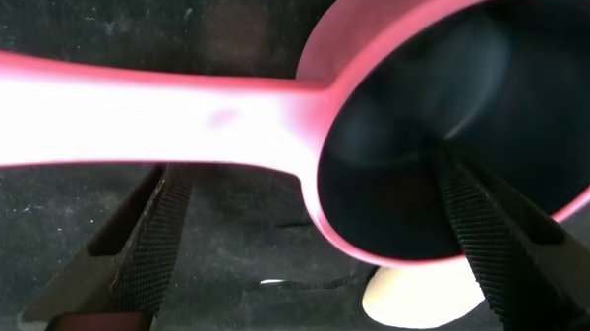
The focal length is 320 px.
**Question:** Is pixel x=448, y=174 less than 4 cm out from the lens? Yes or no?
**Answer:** no

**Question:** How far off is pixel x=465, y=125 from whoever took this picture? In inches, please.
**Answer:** 4.9 in

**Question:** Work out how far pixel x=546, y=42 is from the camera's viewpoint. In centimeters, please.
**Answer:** 9.3 cm

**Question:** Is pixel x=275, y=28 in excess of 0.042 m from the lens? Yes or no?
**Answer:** yes

